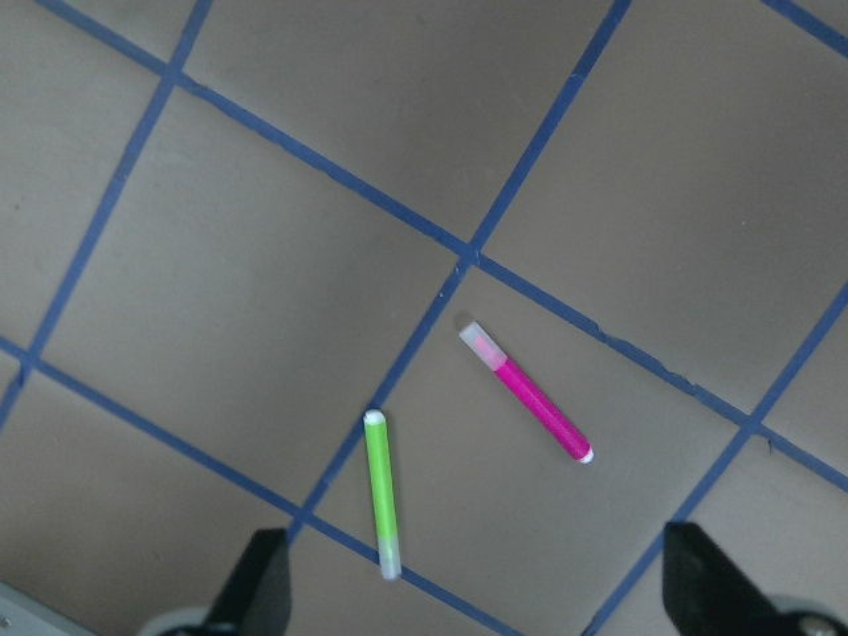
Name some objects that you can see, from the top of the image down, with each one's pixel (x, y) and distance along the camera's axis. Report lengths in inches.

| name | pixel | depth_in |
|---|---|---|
| pink marker | [514, 378] | 17.2 |
| green marker | [375, 424] | 17.5 |

